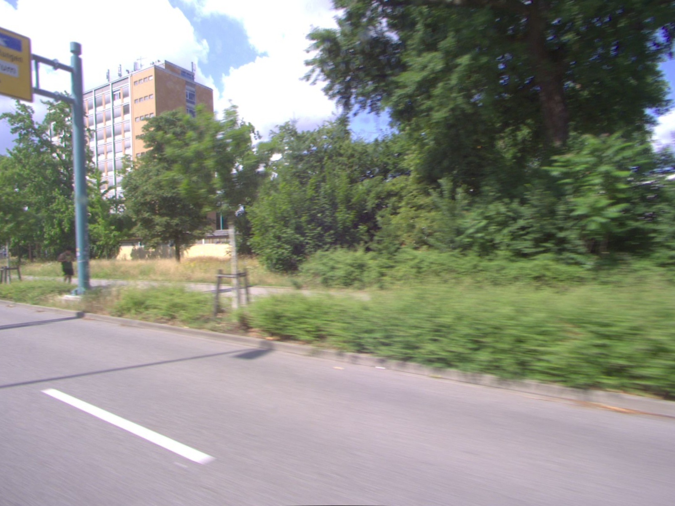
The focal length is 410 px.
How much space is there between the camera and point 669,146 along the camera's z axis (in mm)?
10690

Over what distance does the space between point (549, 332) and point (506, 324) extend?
463 mm

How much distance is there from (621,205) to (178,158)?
32.0 feet

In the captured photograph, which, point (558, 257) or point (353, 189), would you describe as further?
point (353, 189)

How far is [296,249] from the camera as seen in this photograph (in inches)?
771

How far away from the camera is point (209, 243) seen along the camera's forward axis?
42.0 meters

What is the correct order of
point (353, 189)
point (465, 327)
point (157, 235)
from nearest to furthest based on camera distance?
point (465, 327) → point (353, 189) → point (157, 235)

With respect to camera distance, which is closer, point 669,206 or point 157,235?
point 669,206

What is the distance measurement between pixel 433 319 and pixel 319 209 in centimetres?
1545

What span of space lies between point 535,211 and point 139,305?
34.0ft

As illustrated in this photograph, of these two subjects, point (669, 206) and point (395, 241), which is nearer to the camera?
point (669, 206)

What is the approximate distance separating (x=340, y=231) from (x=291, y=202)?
11.1 feet

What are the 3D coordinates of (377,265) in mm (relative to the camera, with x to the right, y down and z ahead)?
(1303, 393, 13371)

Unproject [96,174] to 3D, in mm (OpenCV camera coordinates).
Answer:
(-19534, -6084, 33646)

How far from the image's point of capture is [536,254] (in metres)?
11.8

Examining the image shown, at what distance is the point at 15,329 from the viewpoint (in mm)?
8921

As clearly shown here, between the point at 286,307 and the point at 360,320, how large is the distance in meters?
1.51

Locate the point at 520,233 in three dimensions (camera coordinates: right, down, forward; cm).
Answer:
(505, -52, 1144)

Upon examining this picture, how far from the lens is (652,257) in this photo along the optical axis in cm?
970

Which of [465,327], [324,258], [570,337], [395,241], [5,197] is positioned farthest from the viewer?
[5,197]

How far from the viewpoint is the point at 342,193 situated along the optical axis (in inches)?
862

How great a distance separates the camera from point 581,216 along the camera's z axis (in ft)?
36.2

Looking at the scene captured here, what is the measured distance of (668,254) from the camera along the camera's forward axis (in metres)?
9.34
